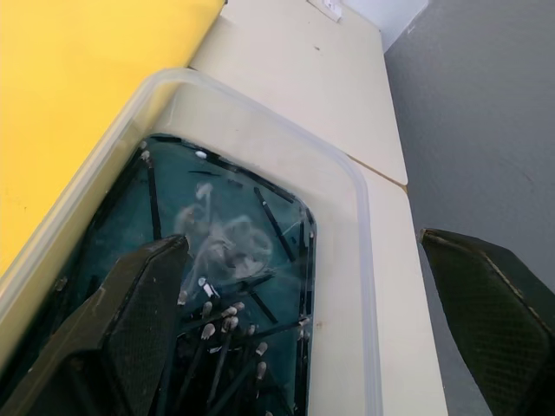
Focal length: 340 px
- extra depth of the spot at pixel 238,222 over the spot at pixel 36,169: 48 mm
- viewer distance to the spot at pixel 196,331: 160 mm
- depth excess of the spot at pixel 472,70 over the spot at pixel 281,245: 215 mm
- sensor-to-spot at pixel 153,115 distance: 210 mm
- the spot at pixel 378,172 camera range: 385 mm
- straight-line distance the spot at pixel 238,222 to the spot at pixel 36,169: 107 mm
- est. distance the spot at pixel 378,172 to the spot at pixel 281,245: 212 mm
